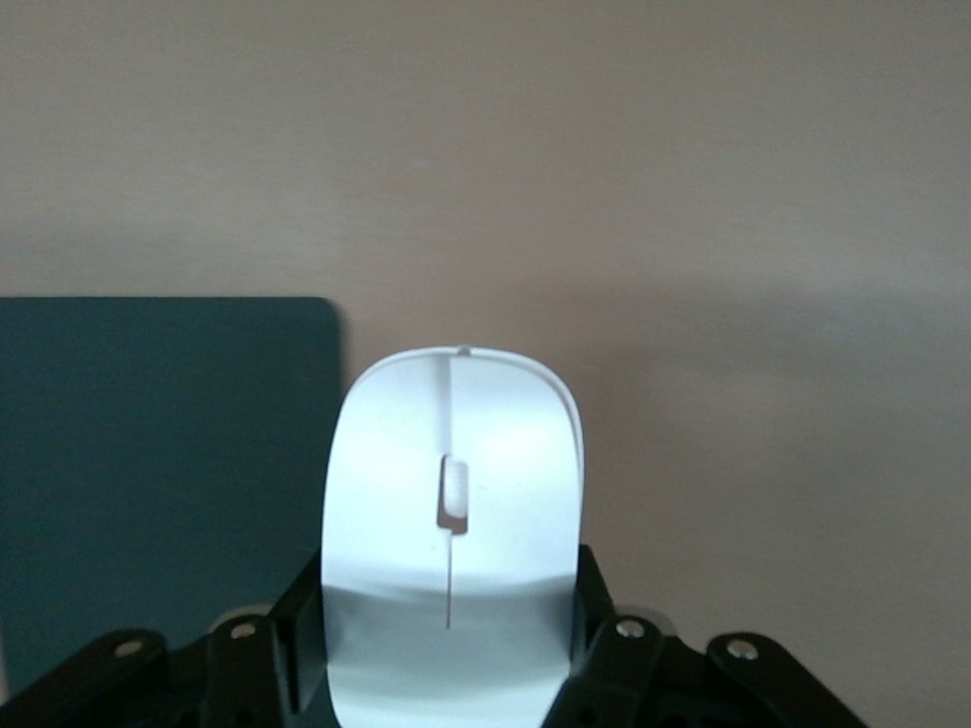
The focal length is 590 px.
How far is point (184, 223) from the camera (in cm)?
23.2
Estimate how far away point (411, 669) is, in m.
0.130
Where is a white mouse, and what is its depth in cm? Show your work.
Location: (452, 496)
Opposite edges: (322, 537), (578, 537)
Apparent span = 578 − 322 = 256 px
Physical span ≈ 5.5 cm
Distance = focal length × physical span ÷ apparent span = 590 × 5.5 ÷ 256 = 12.7 cm
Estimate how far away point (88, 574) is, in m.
0.253
